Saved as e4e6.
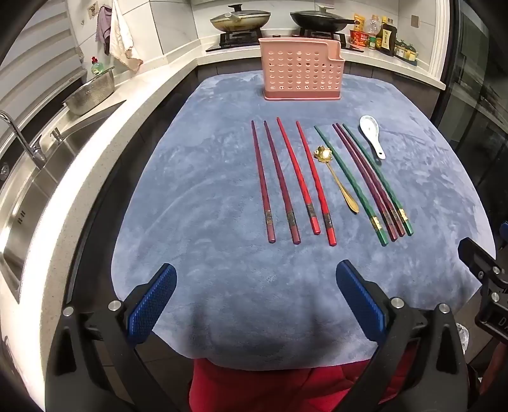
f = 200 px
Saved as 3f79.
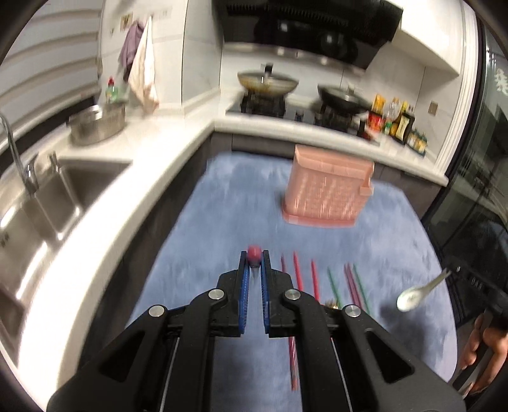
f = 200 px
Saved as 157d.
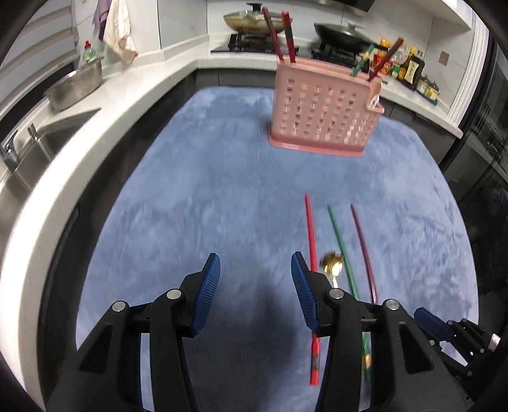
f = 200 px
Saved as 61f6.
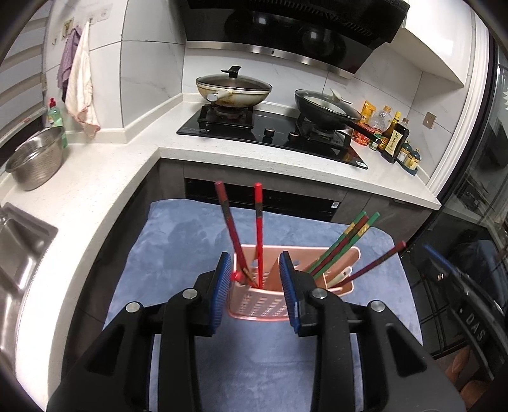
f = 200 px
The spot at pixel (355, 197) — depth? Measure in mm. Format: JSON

{"result_mm": 697}

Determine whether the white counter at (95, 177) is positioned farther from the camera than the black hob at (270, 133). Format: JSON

{"result": false}

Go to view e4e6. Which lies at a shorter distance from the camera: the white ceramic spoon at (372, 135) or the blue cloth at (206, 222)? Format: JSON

{"result": "blue cloth"}

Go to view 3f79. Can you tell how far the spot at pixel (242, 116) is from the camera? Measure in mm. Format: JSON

{"result_mm": 783}

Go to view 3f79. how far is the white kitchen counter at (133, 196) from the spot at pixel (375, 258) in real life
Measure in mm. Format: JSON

{"result_mm": 529}

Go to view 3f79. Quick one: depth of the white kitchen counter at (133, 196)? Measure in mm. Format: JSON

{"result_mm": 338}

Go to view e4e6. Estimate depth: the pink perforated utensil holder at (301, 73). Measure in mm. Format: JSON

{"result_mm": 339}

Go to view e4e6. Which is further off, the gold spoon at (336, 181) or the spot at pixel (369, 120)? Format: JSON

{"result": "spot at pixel (369, 120)"}

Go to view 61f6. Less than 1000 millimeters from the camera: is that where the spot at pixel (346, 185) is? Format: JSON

{"result": true}

